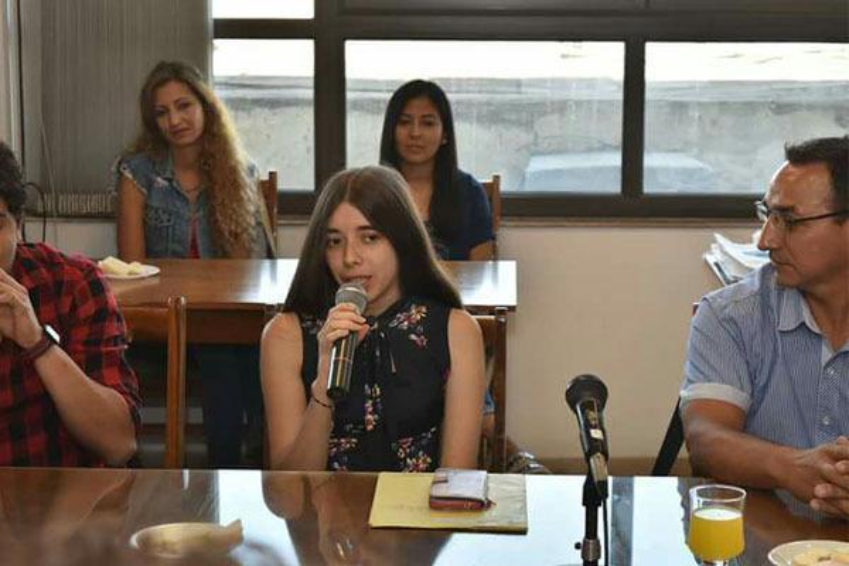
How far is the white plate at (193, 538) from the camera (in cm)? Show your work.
Endpoints: (129, 542), (243, 537)
Actual span: about 14.7 cm
Span in pixels = sqrt((243 - 129)^2 + (542 - 537)^2) = 114 px
Focal length: about 1350 px
Distance from the camera = focal length * actual span / span in pixels = 1350 * 14.7 / 114 = 174.1 cm
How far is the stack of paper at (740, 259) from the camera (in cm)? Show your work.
Endpoints: (713, 273), (755, 244)
Actual span: about 15.1 cm
Span in pixels = sqrt((755 - 713)^2 + (273 - 244)^2) = 51 px
Distance from the camera = focal length * actual span / span in pixels = 1350 * 15.1 / 51 = 399.7 cm
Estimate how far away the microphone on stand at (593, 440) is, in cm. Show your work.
Endpoints: (599, 378), (600, 498)
Actual span: about 13.6 cm
Span in pixels = sqrt((600 - 599)^2 + (498 - 378)^2) = 120 px
Distance from the camera = focal length * actual span / span in pixels = 1350 * 13.6 / 120 = 153.0 cm
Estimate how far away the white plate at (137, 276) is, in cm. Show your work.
Endpoints: (108, 279), (159, 268)
Actual span: about 13.6 cm
Span in pixels = sqrt((159 - 108)^2 + (279 - 268)^2) = 52 px
Distance from the camera = focal length * actual span / span in pixels = 1350 * 13.6 / 52 = 353.1 cm
